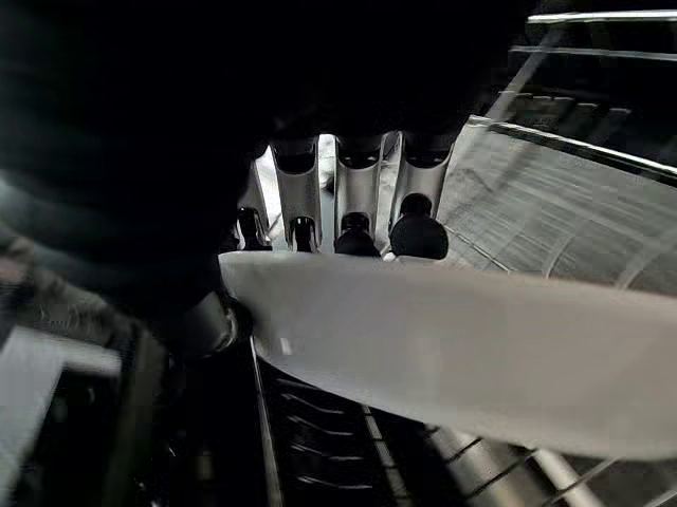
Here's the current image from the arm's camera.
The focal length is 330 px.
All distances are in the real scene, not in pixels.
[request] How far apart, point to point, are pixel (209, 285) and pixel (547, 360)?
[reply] 3.0 inches
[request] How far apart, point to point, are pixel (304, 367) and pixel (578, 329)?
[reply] 2.7 inches
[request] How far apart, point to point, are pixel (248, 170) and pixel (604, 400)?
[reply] 3.4 inches
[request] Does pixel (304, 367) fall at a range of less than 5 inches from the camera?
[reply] yes
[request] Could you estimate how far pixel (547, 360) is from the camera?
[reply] 2.7 inches
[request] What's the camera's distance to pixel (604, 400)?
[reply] 2.7 inches
